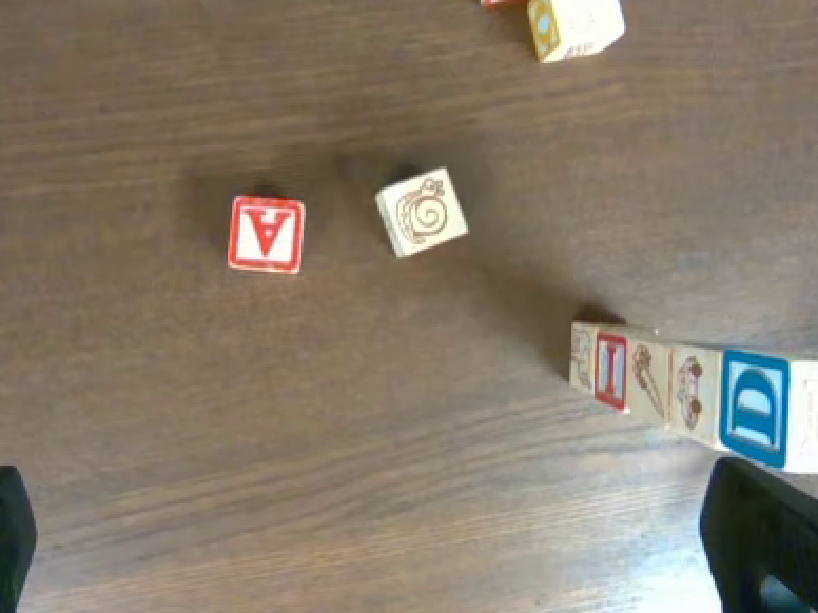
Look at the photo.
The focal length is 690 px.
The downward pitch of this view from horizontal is 82°.
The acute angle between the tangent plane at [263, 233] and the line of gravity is 90°.
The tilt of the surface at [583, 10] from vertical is 89°.
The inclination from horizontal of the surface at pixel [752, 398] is 89°.
